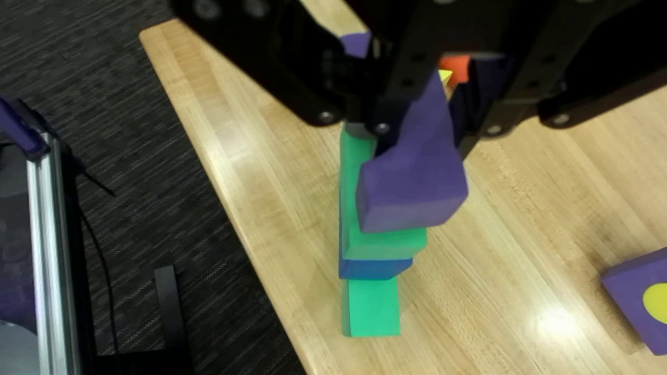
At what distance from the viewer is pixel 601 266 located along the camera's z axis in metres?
0.316

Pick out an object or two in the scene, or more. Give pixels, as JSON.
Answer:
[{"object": "dotted cube", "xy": [633, 304]}, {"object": "purple block", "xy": [414, 182]}]

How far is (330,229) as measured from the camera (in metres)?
0.322
